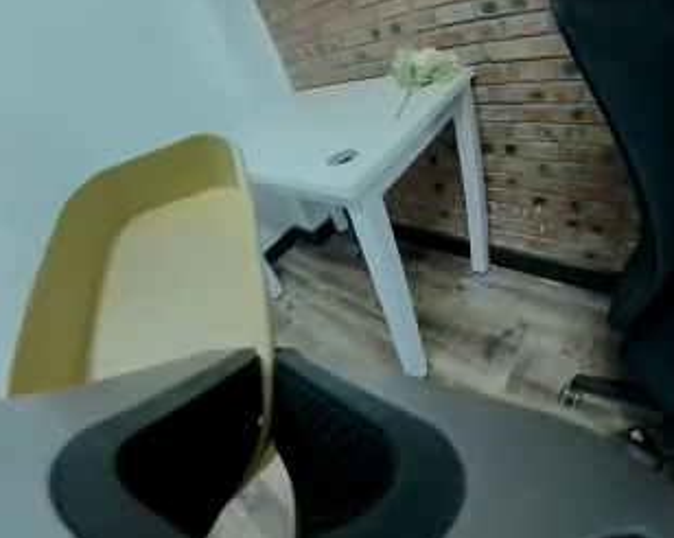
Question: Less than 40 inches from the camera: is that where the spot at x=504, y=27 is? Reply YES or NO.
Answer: YES

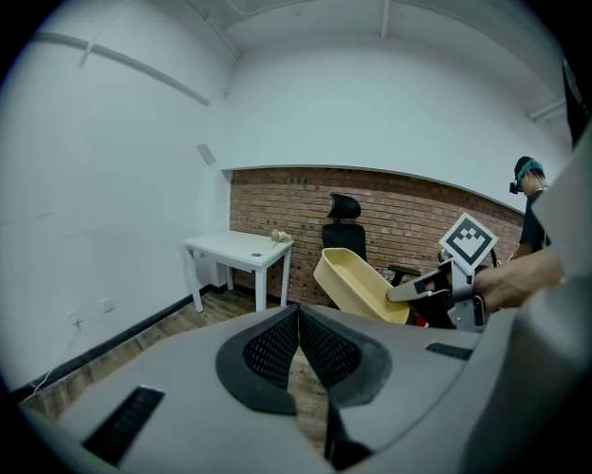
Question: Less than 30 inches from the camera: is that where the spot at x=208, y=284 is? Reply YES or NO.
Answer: NO

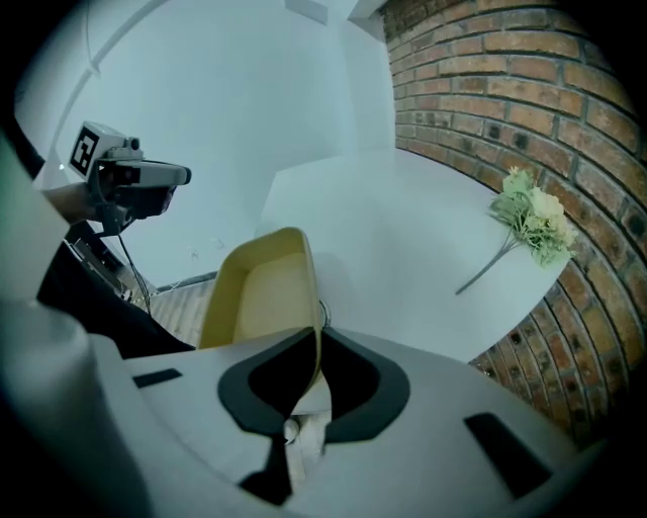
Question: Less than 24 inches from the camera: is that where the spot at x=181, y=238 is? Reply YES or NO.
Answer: NO

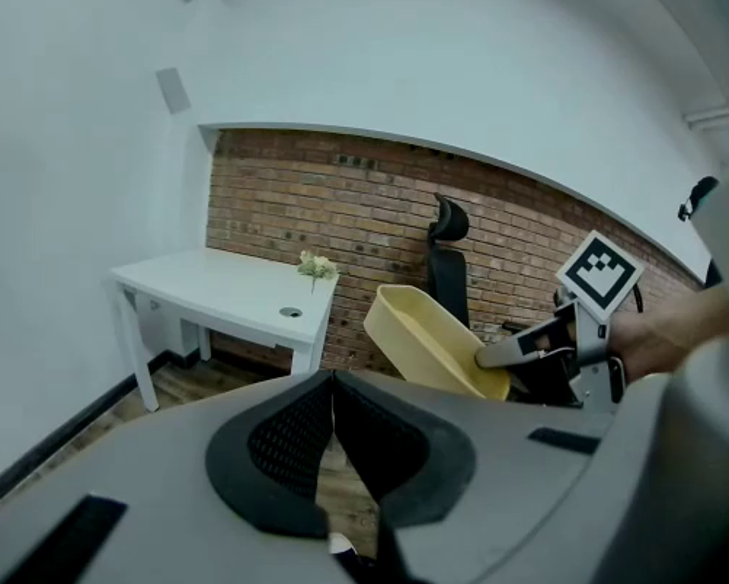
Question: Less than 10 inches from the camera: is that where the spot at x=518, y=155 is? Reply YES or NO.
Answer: NO

